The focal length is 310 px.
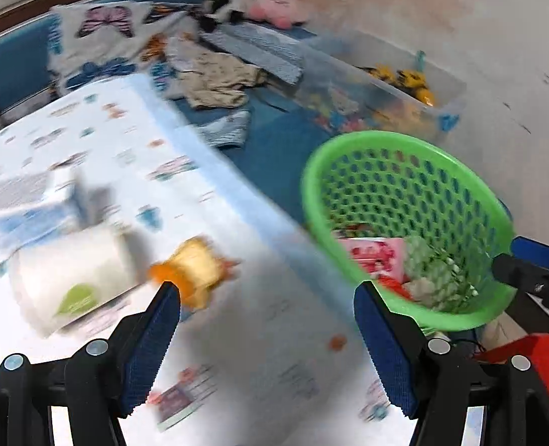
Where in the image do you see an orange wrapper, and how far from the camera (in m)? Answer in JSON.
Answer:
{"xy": [196, 267], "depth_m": 0.226}

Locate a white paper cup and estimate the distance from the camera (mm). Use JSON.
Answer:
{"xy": [75, 283], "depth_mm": 169}

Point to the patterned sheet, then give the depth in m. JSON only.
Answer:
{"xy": [216, 393], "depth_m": 0.184}

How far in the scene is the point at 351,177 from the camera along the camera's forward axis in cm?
40.3

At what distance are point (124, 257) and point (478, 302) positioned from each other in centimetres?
33.8

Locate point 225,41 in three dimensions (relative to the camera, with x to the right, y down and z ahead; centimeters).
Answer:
(-18.7, -69.7, 103.8)

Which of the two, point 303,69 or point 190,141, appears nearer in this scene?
point 190,141

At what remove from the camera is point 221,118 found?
865 millimetres

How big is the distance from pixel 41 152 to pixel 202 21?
101.4 cm

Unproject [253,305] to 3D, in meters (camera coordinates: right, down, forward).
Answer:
(-0.016, 0.062, 0.229)

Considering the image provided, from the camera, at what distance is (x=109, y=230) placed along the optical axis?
19.5 cm

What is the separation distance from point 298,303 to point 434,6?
2.973ft

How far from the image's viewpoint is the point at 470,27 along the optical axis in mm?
598

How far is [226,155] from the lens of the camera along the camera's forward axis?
0.777m

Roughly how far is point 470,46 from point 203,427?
38.63 inches

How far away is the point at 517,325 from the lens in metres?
0.903

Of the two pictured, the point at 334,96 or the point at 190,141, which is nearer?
the point at 190,141

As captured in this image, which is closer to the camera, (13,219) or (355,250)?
(13,219)

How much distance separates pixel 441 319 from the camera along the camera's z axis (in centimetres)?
21.3

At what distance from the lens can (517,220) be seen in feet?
2.528
